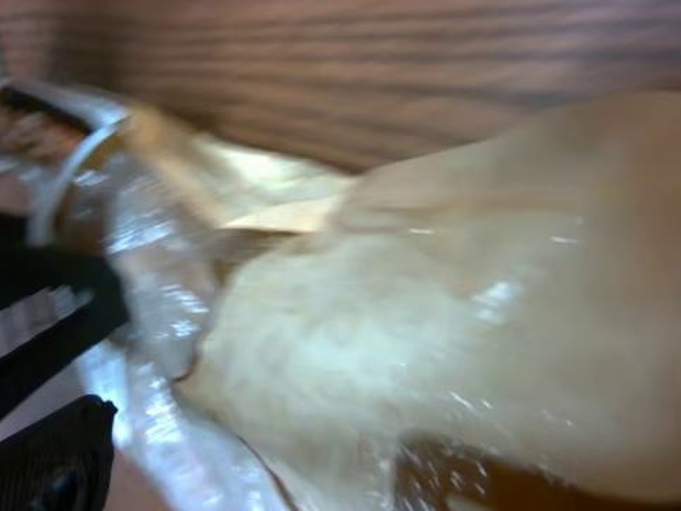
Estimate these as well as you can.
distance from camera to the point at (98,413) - 0.092 m.
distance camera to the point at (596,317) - 0.079 m.
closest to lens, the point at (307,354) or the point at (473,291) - The point at (473,291).
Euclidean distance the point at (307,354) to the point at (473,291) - 0.043 m.
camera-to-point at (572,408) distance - 0.081 m.
